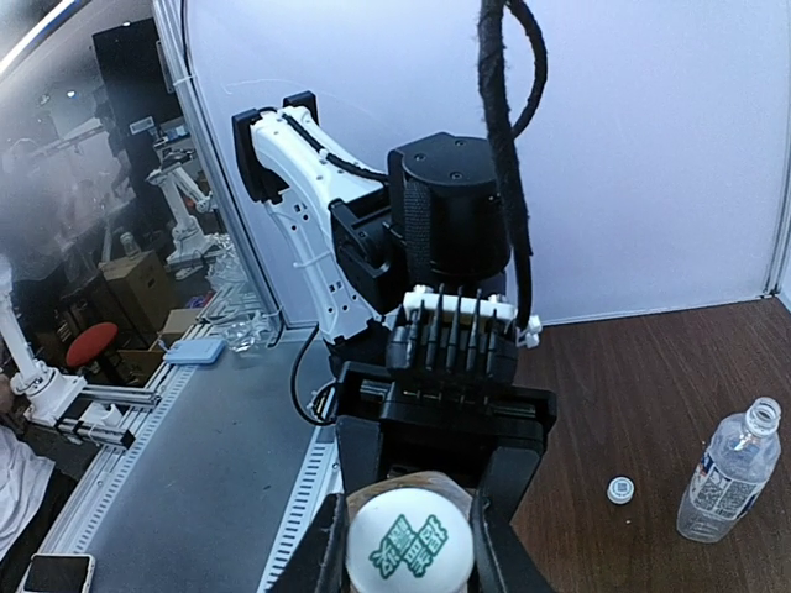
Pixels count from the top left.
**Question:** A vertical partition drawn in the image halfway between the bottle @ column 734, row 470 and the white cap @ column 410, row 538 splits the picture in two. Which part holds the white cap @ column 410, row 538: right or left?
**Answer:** left

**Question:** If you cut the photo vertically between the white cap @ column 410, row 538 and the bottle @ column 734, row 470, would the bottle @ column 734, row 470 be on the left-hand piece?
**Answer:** no

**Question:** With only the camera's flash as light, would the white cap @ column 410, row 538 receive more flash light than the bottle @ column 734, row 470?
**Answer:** yes

